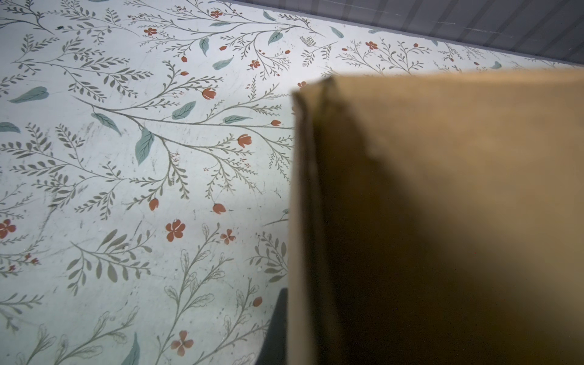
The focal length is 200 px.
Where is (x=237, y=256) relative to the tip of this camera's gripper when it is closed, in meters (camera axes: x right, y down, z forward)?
(-0.046, 0.009, 0.082)

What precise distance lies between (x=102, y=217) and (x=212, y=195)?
90mm

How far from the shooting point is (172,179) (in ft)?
0.639

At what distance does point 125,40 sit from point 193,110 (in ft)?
0.454

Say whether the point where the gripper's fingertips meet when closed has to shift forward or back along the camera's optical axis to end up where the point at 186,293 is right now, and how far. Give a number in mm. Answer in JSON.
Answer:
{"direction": "forward", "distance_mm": 66}

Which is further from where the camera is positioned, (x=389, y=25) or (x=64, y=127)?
(x=389, y=25)

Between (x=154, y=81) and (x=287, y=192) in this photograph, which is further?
(x=154, y=81)

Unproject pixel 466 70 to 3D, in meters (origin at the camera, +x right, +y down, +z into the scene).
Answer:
(0.274, -0.166, 0.323)

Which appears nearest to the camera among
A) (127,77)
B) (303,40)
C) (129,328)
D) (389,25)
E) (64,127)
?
(129,328)

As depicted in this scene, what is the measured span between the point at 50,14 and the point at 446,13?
0.583 metres

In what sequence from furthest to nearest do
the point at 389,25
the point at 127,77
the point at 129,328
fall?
the point at 389,25
the point at 127,77
the point at 129,328

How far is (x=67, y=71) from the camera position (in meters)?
0.228

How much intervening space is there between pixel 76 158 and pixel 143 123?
0.063 meters

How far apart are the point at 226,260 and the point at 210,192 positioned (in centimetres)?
6.1

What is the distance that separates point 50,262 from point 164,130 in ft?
0.435

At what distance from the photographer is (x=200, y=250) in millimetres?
174

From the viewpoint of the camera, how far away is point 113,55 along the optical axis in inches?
9.65

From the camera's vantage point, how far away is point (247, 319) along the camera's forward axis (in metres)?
0.159

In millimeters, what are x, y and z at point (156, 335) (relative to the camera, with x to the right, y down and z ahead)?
(-99, 103, 148)

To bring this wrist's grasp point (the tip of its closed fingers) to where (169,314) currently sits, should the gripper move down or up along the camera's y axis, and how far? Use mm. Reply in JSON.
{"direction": "down", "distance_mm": 42}

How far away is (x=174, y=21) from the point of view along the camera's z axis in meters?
0.282

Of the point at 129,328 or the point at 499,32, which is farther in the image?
the point at 499,32

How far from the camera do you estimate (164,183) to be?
192 mm

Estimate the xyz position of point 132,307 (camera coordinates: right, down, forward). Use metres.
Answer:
(-0.120, 0.087, 0.153)

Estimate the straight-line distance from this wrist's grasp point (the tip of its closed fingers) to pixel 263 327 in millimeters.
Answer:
86

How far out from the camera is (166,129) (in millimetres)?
215

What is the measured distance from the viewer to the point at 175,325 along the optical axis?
0.152m
